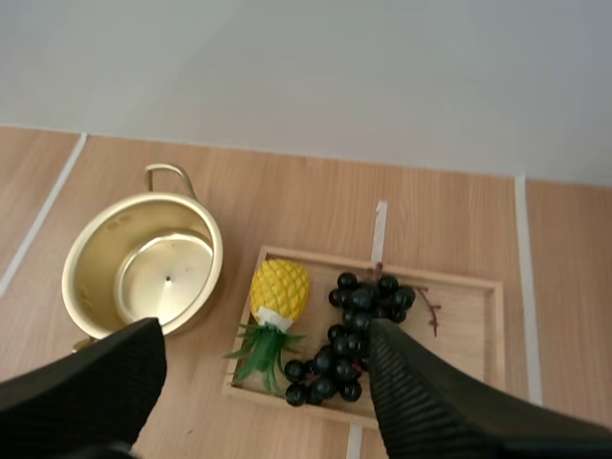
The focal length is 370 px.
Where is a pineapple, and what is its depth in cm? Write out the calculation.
Location: (281, 282)
Opposite edges: (255, 370), (294, 262)
Span in pixels = sqrt((294 - 255)**2 + (370 - 262)**2) = 115 px
True span ~ 10.9 cm
Distance from the camera = focal length * true span / span in pixels = 370 * 10.9 / 115 = 35.1 cm
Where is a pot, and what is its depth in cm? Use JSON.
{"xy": [147, 258], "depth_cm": 44.5}
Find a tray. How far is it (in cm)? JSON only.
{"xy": [469, 341], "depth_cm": 37.2}
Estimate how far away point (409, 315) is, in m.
0.389
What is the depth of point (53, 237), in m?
0.483
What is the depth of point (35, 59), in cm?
43.5
